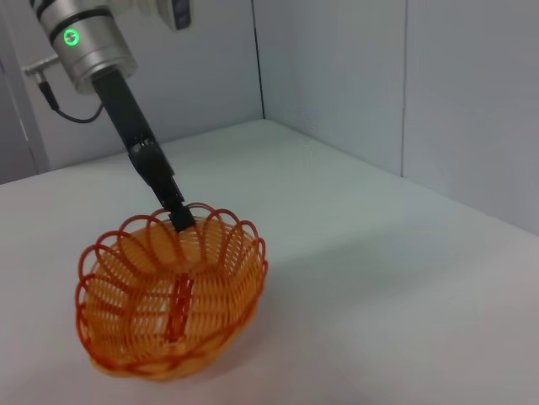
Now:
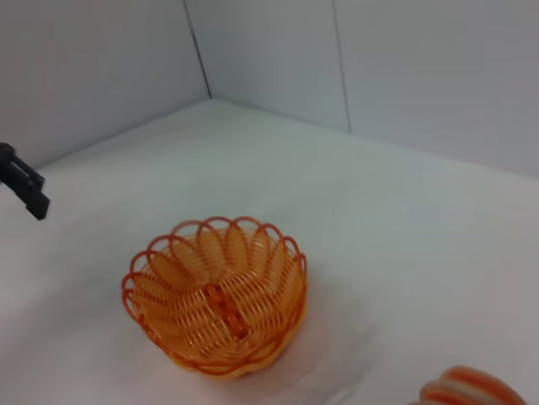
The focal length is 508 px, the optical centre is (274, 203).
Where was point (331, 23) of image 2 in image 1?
[401, 66]
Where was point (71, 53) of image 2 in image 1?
[139, 55]
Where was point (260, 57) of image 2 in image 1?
[322, 88]
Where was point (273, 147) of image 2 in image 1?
[321, 178]
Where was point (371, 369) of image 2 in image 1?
out of view
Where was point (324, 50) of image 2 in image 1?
[390, 91]
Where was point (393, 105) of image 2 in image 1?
[453, 158]
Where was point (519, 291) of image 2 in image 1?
out of view
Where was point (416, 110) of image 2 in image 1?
[476, 167]
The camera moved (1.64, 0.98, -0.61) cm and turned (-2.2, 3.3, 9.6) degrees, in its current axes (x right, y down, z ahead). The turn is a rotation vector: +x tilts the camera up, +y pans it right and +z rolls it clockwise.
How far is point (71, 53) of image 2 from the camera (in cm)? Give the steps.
In image 1: (139, 55)
Lens distortion: small
Without the rotation = (139, 55) rotated by (2.2, -3.3, -9.6) degrees = (80, 59)
Shift in x = 80 − 71 = 9 px, too small to triangulate
Depth by eye ≈ 82.1 cm
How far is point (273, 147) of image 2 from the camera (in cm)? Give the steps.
In image 1: (321, 178)
Lens distortion: small
Without the rotation = (321, 178) rotated by (2.2, -3.3, -9.6) degrees = (285, 154)
Shift in x = 285 − 273 = 12 px
Pixels from centre = 285 − 274 = 11 px
Depth = (focal length × move right − pixels from centre × move ahead) / shift = (508 × 1.64 − 11 × (-0.61)) / 12 = (833.12 − (-6.71)) / 12 = 839.83 / 12 = 70.0 cm
